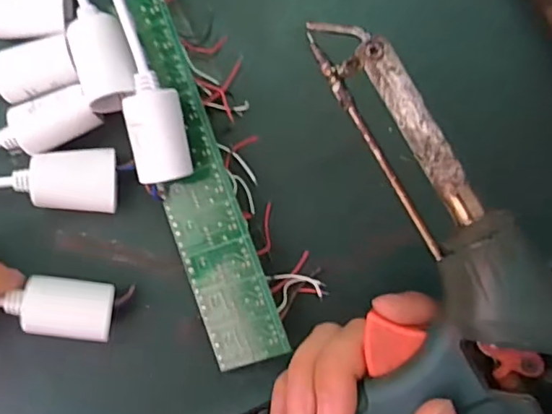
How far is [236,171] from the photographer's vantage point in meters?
0.29

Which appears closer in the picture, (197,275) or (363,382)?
(363,382)

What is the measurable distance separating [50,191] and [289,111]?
0.13 metres

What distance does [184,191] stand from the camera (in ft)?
0.92

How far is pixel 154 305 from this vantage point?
28.8cm

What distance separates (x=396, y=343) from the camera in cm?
22.9

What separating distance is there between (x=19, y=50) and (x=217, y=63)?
10.5cm

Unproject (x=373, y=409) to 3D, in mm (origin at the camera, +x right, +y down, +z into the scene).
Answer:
(38, 82, 228)

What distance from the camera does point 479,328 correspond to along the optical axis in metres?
0.21

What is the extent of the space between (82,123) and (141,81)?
0.133ft

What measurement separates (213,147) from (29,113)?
0.308 feet

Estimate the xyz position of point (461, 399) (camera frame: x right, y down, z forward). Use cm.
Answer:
(6.8, 7.3, 21.7)

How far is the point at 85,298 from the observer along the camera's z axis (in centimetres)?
26.0

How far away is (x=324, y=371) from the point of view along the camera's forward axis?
0.24m

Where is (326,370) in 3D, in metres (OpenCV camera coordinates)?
(0.020, 0.069, 0.236)

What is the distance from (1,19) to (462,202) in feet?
0.79

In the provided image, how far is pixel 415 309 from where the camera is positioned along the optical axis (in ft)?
0.76

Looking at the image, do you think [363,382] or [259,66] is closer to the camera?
[363,382]

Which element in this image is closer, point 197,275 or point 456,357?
point 456,357

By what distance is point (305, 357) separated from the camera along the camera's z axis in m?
0.25

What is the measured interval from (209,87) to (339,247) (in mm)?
110
